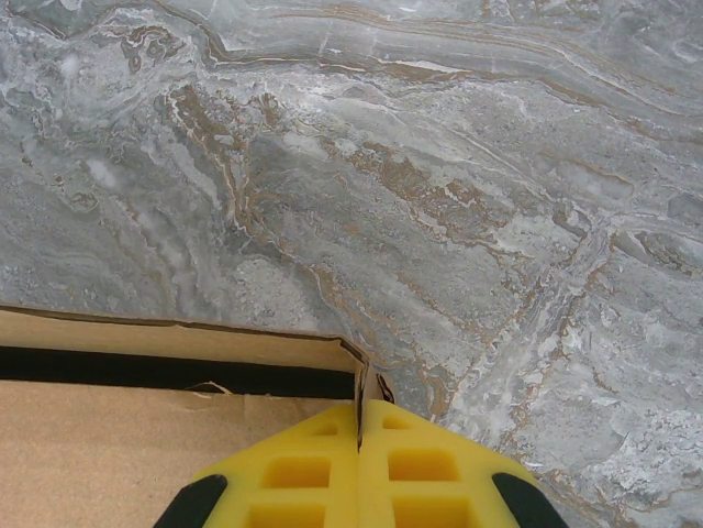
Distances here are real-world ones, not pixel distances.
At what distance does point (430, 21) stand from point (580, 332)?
0.27 meters

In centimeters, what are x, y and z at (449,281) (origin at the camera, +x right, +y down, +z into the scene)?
(6.4, 1.1, 28.6)

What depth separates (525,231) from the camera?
0.957ft

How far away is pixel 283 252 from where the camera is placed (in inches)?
11.75

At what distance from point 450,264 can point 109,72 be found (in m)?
0.32

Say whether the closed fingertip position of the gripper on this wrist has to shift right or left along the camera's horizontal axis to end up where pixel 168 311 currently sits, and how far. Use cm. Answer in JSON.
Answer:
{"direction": "left", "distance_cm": 12.7}

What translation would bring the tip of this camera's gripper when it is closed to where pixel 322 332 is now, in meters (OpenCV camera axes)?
(-0.021, 0.009, 0.185)

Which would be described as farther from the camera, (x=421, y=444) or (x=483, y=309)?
(x=483, y=309)

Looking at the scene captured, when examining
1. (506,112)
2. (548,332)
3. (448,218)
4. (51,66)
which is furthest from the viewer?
(51,66)

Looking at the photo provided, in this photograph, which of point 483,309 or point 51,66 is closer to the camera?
point 483,309

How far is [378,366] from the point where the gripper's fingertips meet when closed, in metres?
0.18

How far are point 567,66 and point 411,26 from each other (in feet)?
0.41

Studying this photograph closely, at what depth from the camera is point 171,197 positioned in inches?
12.43

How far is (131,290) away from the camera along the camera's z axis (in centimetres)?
29.8

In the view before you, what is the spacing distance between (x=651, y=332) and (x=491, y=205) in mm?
129

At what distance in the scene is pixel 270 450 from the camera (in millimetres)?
73

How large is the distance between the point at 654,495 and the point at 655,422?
40 mm

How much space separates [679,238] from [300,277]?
255mm

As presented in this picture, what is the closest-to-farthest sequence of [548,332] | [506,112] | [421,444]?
[421,444], [548,332], [506,112]

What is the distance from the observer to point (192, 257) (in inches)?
11.88

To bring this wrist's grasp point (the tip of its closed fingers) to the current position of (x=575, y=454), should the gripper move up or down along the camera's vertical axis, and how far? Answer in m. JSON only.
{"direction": "down", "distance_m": 0.077}

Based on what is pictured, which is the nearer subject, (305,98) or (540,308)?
(540,308)

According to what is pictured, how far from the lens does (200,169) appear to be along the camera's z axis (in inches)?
12.64

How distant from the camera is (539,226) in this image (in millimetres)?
292

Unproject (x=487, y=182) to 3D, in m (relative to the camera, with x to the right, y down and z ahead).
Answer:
(0.095, -0.058, 0.304)

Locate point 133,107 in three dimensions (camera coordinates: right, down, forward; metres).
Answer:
(-0.176, -0.126, 0.341)

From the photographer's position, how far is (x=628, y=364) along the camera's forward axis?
264 mm
